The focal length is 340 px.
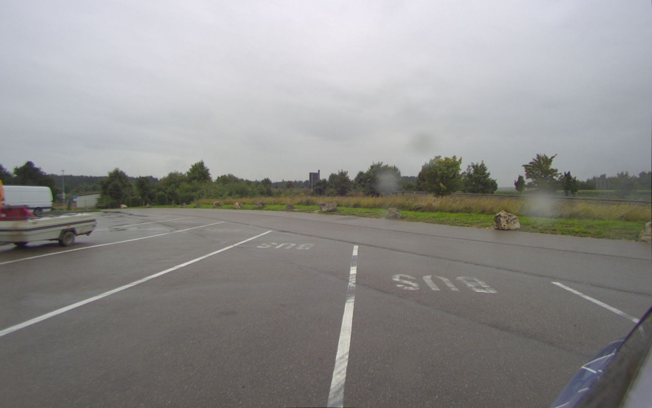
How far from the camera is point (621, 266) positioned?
679 centimetres

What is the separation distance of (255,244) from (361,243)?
3.11 m

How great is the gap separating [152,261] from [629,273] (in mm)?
9351

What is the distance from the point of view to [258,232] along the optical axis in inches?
500

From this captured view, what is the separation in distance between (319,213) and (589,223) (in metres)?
13.5

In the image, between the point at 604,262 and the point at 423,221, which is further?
the point at 423,221

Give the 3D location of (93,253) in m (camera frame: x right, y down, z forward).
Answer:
(-5.38, 1.21, 7.96)

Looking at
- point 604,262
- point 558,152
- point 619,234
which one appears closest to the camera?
point 604,262

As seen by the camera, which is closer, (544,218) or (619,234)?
(619,234)

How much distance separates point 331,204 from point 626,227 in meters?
14.5

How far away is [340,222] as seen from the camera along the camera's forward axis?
16009 mm

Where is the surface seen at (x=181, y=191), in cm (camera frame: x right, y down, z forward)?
(-2848, -164, 6838)

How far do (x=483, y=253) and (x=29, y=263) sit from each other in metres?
9.95

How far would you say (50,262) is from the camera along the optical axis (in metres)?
6.79

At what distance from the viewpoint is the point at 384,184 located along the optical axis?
64.9 meters

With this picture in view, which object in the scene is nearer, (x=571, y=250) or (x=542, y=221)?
(x=571, y=250)

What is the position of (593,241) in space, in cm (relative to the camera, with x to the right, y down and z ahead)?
(779, 115, 967)

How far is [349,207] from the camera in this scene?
2272 cm

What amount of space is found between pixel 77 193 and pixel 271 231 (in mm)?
76918

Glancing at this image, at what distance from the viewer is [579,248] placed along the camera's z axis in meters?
8.70

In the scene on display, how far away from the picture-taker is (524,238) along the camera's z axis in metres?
10.5

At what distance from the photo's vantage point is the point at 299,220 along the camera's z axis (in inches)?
686

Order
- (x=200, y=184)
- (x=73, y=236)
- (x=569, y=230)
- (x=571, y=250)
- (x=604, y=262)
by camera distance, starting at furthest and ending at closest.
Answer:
(x=200, y=184)
(x=569, y=230)
(x=73, y=236)
(x=571, y=250)
(x=604, y=262)
